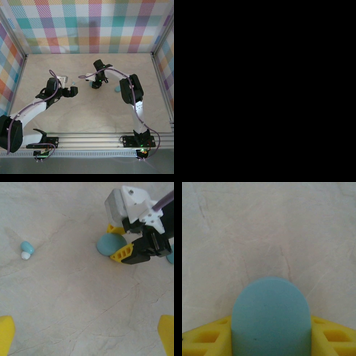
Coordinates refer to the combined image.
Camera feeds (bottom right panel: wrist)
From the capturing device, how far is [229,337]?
0.210 feet

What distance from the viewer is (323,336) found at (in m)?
0.064

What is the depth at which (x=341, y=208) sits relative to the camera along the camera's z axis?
0.093 meters

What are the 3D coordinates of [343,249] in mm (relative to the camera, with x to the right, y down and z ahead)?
(50, -13, 95)

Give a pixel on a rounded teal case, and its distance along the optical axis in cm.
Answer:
(270,316), 7.0 cm

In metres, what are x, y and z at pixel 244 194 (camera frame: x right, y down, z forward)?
(-0.016, -0.048, 0.090)

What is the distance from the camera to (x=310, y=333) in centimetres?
7.0

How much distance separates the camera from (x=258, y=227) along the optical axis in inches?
3.61

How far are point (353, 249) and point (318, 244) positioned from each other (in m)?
0.024

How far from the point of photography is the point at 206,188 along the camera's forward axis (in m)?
0.089

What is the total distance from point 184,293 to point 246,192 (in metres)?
0.077

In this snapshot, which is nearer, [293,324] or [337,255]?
[293,324]

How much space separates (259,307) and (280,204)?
0.214 ft

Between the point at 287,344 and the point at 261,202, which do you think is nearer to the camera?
the point at 287,344

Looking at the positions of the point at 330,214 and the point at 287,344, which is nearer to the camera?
the point at 287,344

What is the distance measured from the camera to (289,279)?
94 millimetres

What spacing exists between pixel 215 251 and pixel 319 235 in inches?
2.70

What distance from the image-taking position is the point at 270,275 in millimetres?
94
